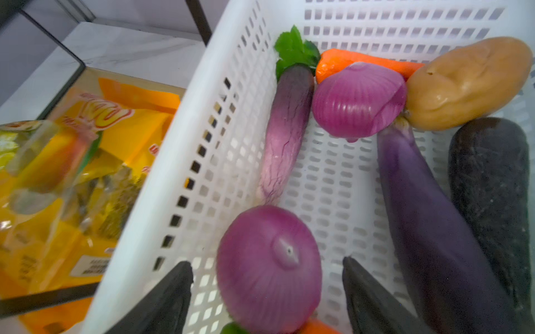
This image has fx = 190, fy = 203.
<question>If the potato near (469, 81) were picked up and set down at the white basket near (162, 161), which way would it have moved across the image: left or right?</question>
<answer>Left.</answer>
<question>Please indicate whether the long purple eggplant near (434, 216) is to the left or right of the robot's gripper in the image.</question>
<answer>Right.</answer>
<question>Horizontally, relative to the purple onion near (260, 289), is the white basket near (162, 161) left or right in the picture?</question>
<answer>Left.</answer>
